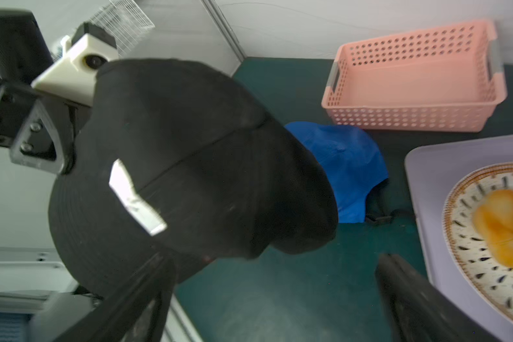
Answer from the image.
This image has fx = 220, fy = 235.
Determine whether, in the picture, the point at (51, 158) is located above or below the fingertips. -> above
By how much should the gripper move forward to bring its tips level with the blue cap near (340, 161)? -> 27.1 centimeters
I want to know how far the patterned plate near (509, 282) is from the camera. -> 28.0 centimeters
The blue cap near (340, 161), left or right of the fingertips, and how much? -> 11.8 centimeters right
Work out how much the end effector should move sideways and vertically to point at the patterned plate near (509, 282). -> 30.1 centimeters right / 18.8 centimeters down
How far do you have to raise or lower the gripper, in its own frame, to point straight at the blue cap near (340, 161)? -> 11.4 centimeters down
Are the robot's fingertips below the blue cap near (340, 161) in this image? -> yes
